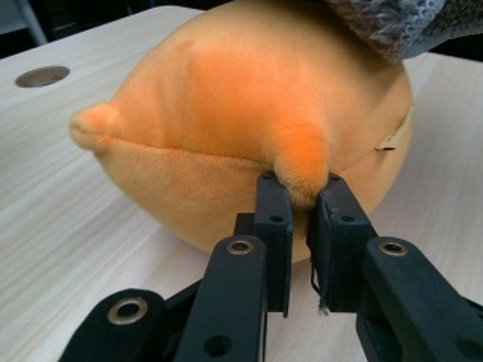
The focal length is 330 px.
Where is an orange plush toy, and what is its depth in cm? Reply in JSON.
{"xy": [252, 113], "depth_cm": 11.0}
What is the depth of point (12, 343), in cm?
13.6
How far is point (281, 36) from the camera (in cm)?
11.9
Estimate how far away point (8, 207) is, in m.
0.19
